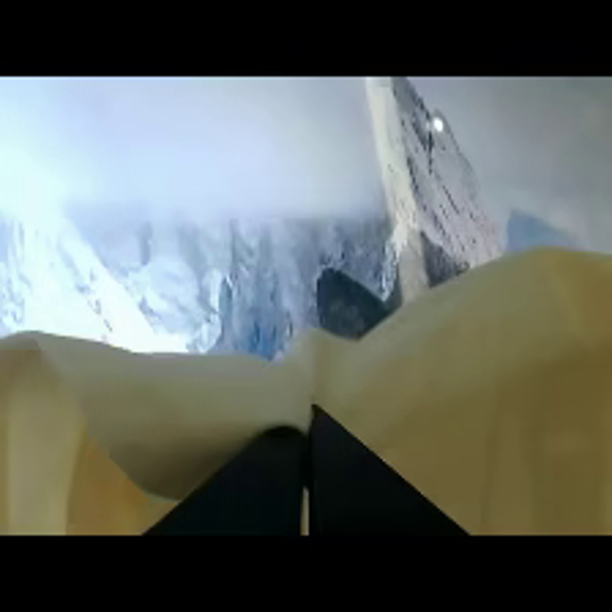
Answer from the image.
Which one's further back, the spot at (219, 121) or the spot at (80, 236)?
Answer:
The spot at (219, 121).
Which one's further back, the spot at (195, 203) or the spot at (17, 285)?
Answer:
The spot at (195, 203).
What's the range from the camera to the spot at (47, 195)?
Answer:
309 mm.
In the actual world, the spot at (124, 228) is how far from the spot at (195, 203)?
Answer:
42 mm.
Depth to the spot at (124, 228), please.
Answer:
325 mm.
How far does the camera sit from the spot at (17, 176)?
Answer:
304 mm.
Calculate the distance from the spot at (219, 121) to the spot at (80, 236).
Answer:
108 mm.
